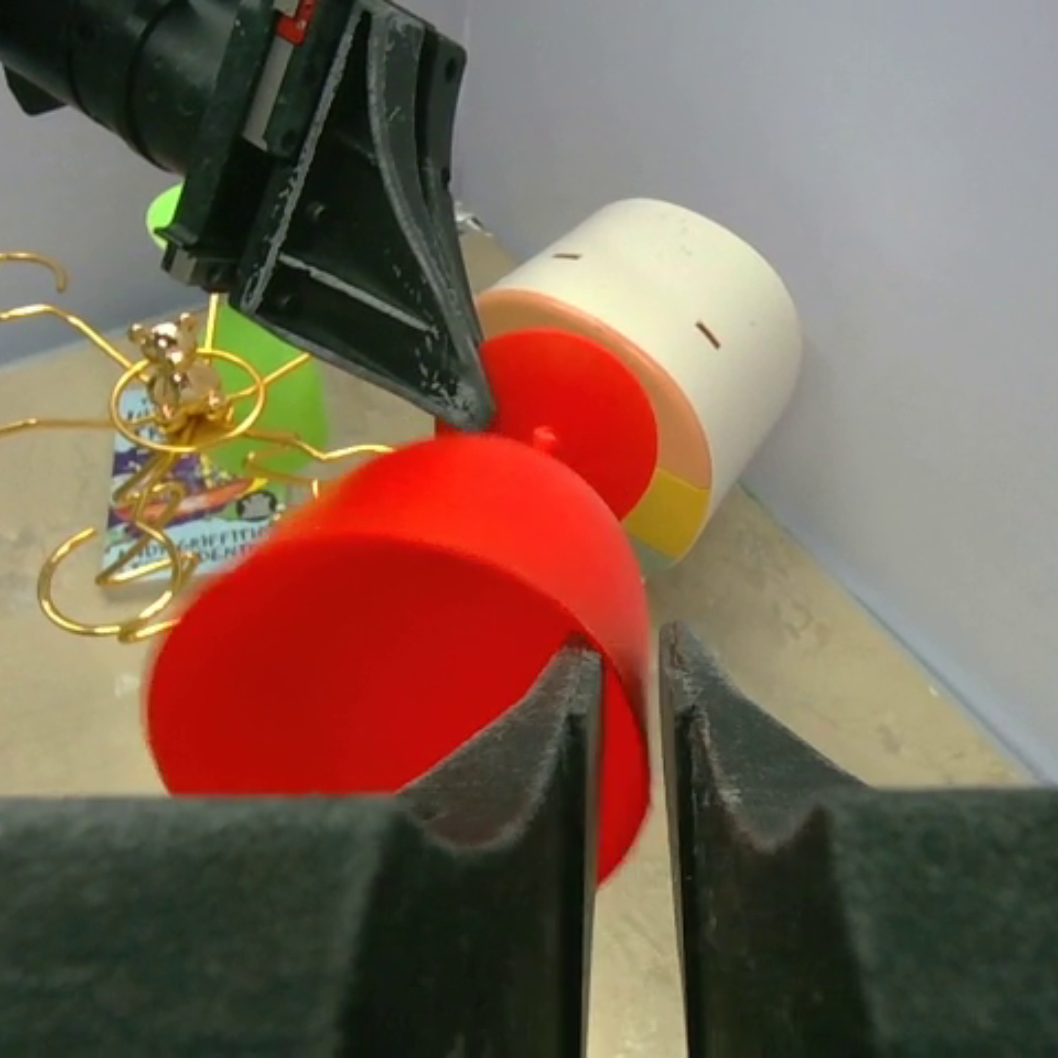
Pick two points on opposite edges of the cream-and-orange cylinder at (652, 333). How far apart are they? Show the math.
Real size ≈ 21.1 cm
Endpoints: (579, 227), (743, 467)
Apparent size = √((743 − 579)² + (467 − 227)²) = 291 px
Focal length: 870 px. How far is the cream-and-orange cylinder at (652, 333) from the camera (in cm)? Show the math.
Depth = focal length × real size ÷ apparent size = 870 × 21.1 ÷ 291 = 63.1 cm
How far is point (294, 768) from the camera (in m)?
0.160
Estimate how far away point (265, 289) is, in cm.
26.3
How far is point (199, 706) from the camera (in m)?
0.147
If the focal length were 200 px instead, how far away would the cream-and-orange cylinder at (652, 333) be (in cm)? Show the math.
Depth = focal length × real size ÷ apparent size = 200 × 21.1 ÷ 291 = 14.5 cm
